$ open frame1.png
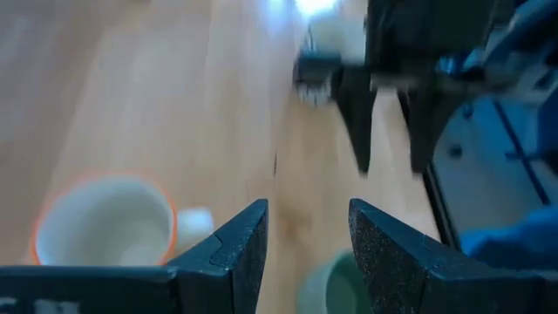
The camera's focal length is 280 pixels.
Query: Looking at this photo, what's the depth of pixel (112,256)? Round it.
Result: About 27cm.
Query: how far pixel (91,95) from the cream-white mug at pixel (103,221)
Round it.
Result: That's roughly 18cm.
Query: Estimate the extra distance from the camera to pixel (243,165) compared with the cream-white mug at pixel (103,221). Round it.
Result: About 11cm further away.
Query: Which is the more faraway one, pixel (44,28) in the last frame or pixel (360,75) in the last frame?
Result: Pixel (44,28) in the last frame is further.
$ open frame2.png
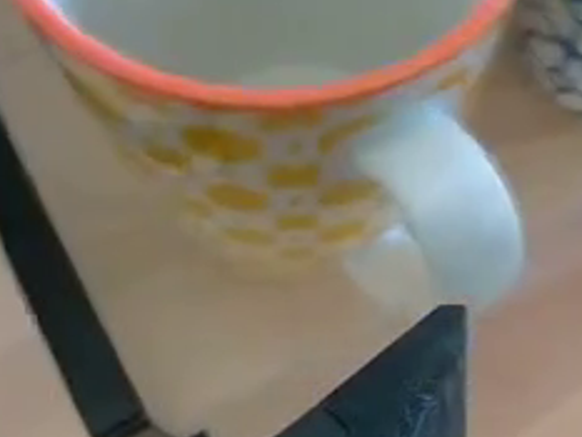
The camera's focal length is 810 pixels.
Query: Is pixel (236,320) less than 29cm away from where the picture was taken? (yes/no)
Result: yes
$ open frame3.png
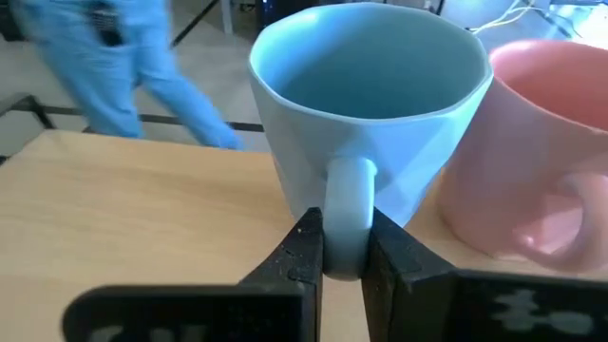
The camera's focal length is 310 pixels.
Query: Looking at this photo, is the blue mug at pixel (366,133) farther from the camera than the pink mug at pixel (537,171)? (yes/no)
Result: no
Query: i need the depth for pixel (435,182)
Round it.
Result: Estimated at 22cm.
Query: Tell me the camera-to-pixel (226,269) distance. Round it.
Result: 17cm from the camera.
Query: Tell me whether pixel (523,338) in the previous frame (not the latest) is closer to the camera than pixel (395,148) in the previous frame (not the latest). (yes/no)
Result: no
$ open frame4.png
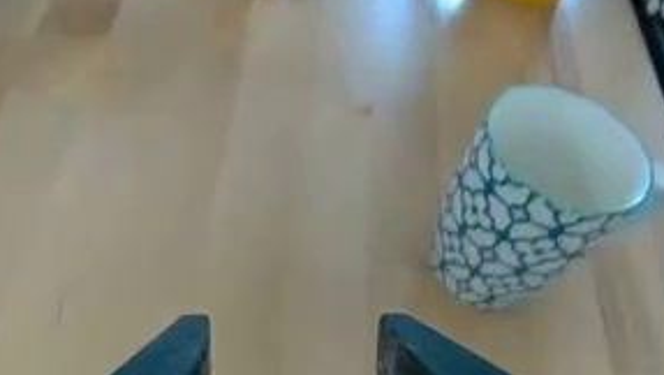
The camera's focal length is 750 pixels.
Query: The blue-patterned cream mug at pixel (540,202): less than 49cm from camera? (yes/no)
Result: yes
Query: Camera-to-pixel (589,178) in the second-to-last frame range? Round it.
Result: I'd say 12cm.
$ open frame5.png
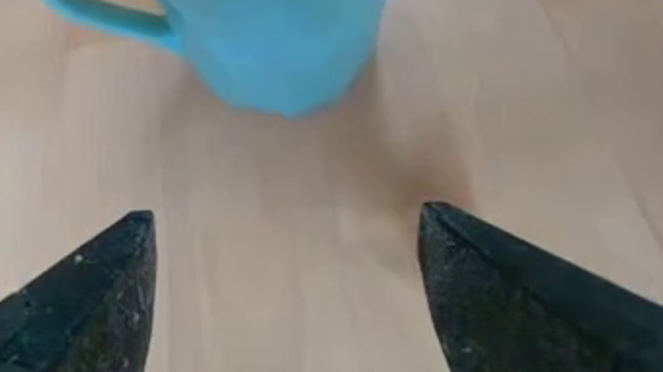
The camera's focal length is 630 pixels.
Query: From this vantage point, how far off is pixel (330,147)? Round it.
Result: Its depth is about 23cm.
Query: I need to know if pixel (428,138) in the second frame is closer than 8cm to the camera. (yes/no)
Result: no
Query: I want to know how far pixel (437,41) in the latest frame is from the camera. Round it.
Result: About 25cm from the camera.
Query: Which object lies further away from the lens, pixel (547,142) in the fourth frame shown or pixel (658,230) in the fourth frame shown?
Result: Pixel (658,230) in the fourth frame shown, I'd say.
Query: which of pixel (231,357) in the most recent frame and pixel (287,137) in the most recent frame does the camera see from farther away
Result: pixel (287,137) in the most recent frame
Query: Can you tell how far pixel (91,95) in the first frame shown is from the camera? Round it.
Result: Estimated at 34cm.
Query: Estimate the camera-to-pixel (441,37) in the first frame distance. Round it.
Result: Its depth is about 18cm.
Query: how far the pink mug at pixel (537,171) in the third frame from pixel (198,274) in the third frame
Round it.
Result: It comes to 17cm.
